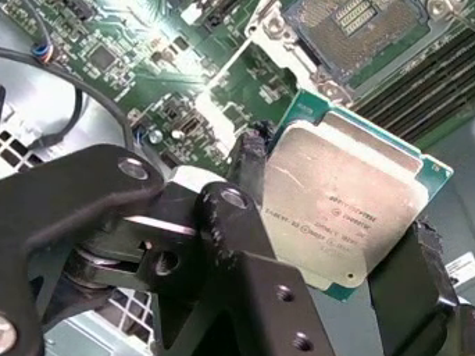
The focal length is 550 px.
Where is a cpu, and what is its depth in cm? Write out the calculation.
Pixel: (339, 191)
Edge pixels: (265, 158), (401, 238)
Span in the image = √((401 - 265)² + (238 - 158)²) = 158 px
True span ≈ 4.2 cm
Distance = focal length · true span / span in the image = 550 · 4.2 / 158 = 14.6 cm
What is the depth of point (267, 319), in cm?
8.0
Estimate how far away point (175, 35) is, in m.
0.298
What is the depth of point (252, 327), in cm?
8.0
